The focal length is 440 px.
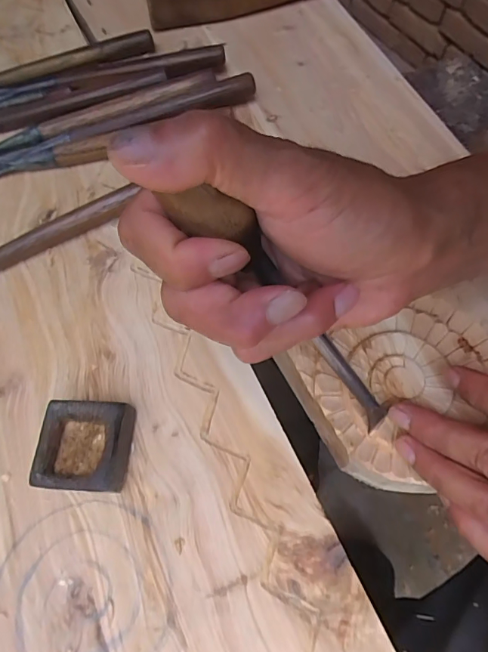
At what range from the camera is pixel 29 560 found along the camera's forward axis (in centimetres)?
24.7

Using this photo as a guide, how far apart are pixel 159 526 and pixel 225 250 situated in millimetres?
175

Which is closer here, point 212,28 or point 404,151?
point 404,151

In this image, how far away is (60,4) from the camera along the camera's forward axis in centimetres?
44.0

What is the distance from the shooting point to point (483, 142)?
17.44 inches

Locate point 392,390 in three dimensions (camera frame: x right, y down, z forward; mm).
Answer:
(90, 39, 269)

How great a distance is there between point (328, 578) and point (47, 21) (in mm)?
545

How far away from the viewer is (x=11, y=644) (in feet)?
0.76

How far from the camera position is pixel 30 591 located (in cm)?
24.2

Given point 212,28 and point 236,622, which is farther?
point 212,28

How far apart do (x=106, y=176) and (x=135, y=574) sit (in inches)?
11.02

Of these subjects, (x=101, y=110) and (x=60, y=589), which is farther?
(x=101, y=110)

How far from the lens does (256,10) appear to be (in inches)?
16.42

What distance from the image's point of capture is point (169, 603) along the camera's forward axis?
235 mm

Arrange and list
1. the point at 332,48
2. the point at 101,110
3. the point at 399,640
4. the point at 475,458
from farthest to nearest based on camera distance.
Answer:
1. the point at 332,48
2. the point at 101,110
3. the point at 399,640
4. the point at 475,458

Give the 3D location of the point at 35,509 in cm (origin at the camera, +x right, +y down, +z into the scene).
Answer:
(-12.1, 10.6, 25.7)

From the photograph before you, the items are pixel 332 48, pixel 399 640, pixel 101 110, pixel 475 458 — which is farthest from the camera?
pixel 332 48

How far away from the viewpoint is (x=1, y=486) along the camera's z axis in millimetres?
263

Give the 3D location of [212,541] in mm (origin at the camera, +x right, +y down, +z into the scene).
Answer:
(-17, 117, 243)

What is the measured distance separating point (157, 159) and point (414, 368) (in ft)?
0.71

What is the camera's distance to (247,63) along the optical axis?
0.39m

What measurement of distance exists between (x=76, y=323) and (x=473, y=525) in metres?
0.26
